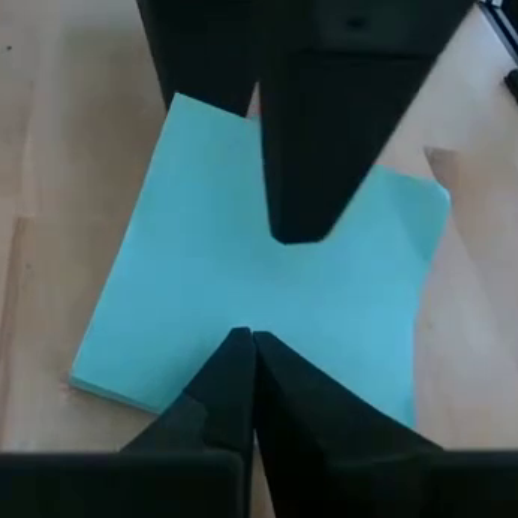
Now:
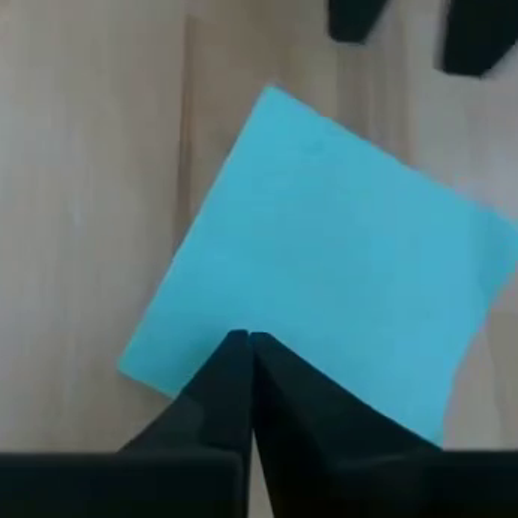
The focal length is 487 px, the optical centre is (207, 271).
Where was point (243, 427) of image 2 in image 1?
on the gripper
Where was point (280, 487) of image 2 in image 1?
on the gripper
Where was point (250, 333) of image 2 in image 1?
on the gripper
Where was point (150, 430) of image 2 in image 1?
on the gripper
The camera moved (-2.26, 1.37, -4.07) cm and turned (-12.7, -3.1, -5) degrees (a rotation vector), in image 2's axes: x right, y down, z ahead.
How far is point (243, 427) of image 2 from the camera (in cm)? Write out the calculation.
Match in image 1: it moves with the camera, so can't triangulate
Depth: about 6.5 cm
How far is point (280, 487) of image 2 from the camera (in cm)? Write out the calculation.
Match in image 1: it moves with the camera, so can't triangulate
Depth: about 7.9 cm
